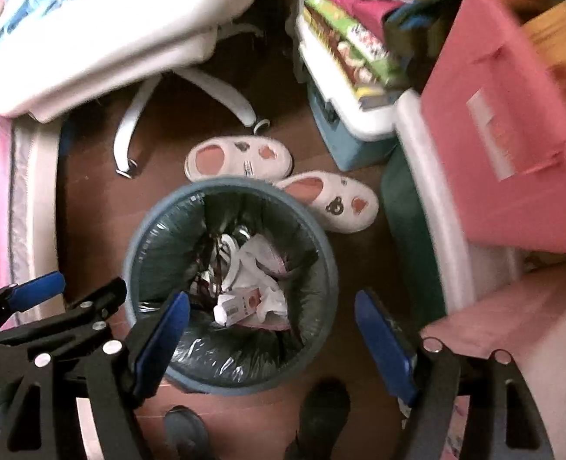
### Could you estimate how far the small round lined waste bin at (317, 275) is from the camera? [millimetres] Just the number.
325

### Depth estimate for pixel (209, 205), please. [millimetres] Just the number.
361

### Can you see whether pixel (448, 78) or pixel (347, 15) is farther from the camera?
pixel (347, 15)

### Depth estimate for pixel (363, 83), please. [millimetres] Just the number.
352

### Figure out whether pixel (276, 180) or pixel (344, 56) is nearer the camera.
pixel (344, 56)

### What is the true 3D distance from pixel (347, 15) to the small round lined waste bin at (317, 275)? [millimetres] Just the number.
422

### How far does pixel (459, 123) lie from the point of view of this shot? [millimetres] Just the number.
215

